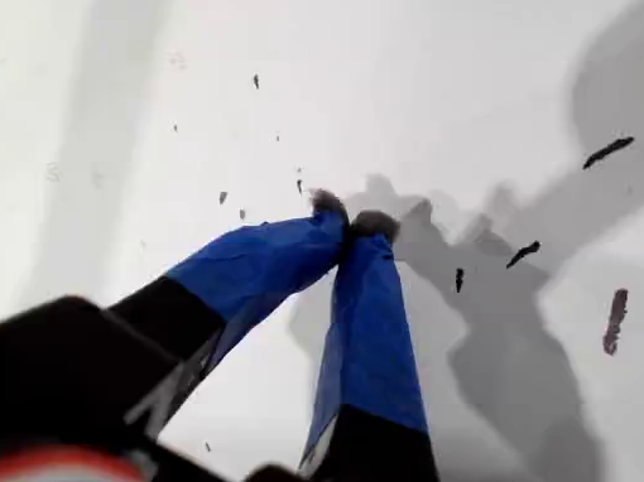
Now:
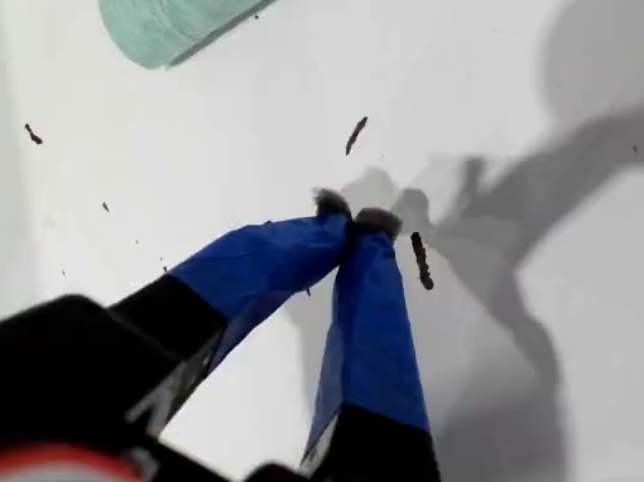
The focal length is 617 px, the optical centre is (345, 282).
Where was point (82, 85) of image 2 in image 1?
out of view
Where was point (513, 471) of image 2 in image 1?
out of view
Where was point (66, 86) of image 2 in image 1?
out of view
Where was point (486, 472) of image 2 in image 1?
out of view
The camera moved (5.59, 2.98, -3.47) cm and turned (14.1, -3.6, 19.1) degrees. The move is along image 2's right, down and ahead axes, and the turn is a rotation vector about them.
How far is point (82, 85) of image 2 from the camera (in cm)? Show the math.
In image 1: out of view, so can't triangulate
Estimated depth ≈ 21.7 cm
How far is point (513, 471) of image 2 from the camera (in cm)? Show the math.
In image 1: out of view, so can't triangulate
Estimated depth ≈ 17.2 cm
